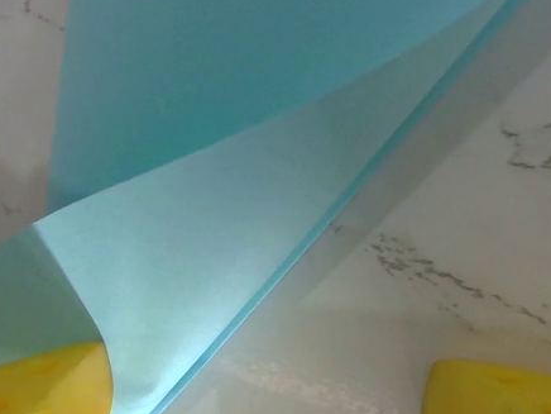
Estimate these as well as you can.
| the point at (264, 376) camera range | 0.106 m |
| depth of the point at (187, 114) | 0.100 m |
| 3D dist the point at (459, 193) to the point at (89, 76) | 0.082 m |
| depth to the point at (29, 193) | 0.125 m |
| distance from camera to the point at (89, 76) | 0.110 m |
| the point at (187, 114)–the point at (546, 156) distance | 0.066 m |
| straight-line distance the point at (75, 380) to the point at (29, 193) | 0.062 m |
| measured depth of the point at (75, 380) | 0.080 m |
